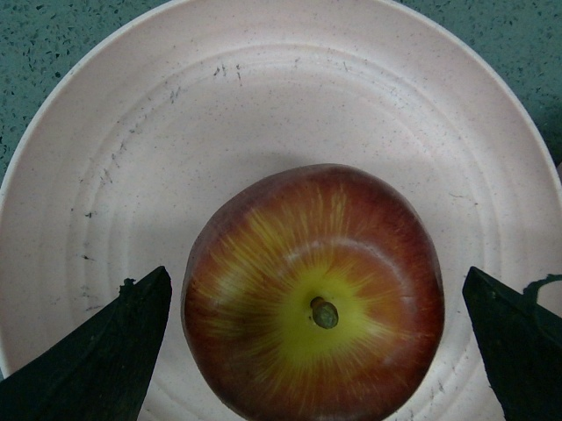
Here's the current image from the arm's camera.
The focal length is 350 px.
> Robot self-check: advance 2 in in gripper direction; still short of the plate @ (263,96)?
yep
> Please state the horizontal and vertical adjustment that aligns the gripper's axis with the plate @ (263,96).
left 0.7 in, up 1.4 in
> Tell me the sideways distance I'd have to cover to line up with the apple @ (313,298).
left 0.1 in
